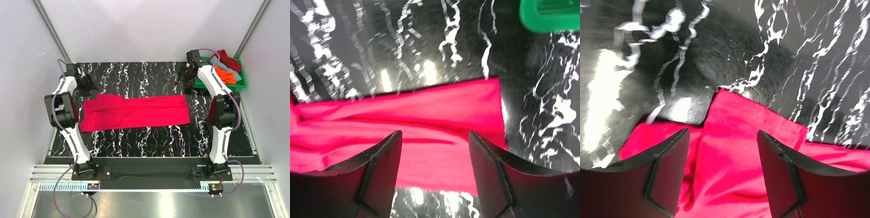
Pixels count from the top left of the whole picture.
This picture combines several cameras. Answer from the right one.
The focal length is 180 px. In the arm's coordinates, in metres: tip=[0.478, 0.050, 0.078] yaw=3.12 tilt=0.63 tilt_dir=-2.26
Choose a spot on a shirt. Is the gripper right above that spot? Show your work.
Shirt: pixel (734, 159)
Where the gripper would land: (702, 109)
Error right in the picture ≈ 0.041 m
Error up in the picture ≈ -0.076 m
Picture right, in the arm's axes = (cos(yaw), sin(yaw)) = (cos(3.12), sin(3.12)) = (-1.000, 0.022)
Picture up, in the arm's axes = (-sin(yaw), cos(yaw)) = (-0.022, -1.000)
Move = error right * picture right + error up * picture up = 0.041 * (-1.000, 0.022) + (-0.076) * (-0.022, -1.000) = (-0.039, 0.077) m
Target = tip + move = (0.478, 0.050) + (-0.039, 0.077) = (0.439, 0.127) m
Length of the move = sqrt((-0.039)^2 + 0.077^2) = 0.086 m
Lined up (within 0.02 m)? 0.086 >= 0.02, so no
